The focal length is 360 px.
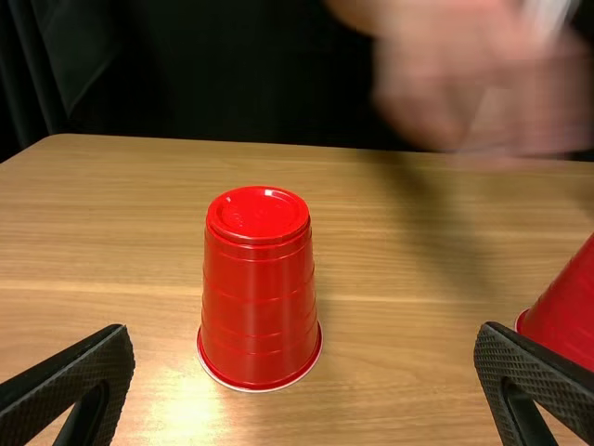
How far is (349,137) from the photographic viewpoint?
653mm

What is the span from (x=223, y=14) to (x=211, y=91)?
12.0cm

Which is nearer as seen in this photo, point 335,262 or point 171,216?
point 335,262

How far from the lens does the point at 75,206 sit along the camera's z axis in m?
0.415

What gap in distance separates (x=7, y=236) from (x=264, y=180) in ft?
0.954

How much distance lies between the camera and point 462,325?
0.301 meters

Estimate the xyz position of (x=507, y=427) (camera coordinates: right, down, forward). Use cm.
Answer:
(4.0, 4.0, 7.0)

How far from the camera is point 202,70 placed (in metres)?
0.600

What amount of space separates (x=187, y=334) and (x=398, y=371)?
16.0 cm

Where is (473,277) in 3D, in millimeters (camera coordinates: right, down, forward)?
(170, 55, 355)

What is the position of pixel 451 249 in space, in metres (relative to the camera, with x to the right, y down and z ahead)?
(0.163, 0.030, 0.390)

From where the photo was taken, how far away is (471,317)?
30.9cm

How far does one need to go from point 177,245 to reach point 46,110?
19.33 inches

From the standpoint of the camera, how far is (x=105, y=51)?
0.587 meters

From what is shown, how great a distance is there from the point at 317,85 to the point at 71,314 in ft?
1.610

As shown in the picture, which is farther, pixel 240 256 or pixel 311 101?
pixel 311 101

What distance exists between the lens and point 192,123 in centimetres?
64.5

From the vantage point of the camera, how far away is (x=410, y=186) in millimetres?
512

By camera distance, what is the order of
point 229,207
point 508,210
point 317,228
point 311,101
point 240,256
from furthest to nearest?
1. point 311,101
2. point 508,210
3. point 317,228
4. point 229,207
5. point 240,256

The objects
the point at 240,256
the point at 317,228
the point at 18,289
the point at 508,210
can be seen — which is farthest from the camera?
the point at 508,210

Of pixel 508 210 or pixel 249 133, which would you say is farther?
pixel 249 133

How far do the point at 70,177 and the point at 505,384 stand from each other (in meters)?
0.538

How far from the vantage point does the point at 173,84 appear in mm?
612
